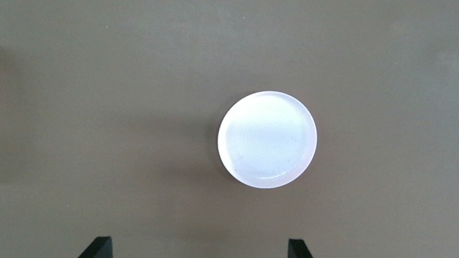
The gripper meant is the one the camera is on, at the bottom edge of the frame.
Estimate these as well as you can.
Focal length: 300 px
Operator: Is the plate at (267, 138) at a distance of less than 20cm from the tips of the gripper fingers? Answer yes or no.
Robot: no
